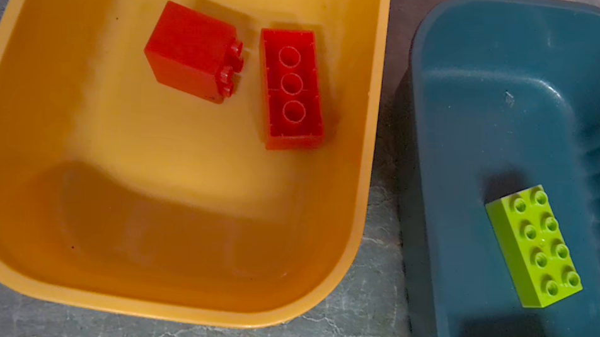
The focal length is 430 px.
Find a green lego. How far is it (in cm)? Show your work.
Location: (546, 278)
Endpoints: (505, 259), (562, 238)
Size in the image = √((562 - 505)² + (259 - 238)²) = 61 px
Physical size ≈ 3.6 cm
Distance from the camera = focal length × physical size / size in the image = 430 × 3.6 / 61 = 25.4 cm
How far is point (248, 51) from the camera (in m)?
0.27
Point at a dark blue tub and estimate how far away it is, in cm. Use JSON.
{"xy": [534, 97], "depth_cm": 30.6}
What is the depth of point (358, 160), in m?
0.20
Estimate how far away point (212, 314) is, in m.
0.17
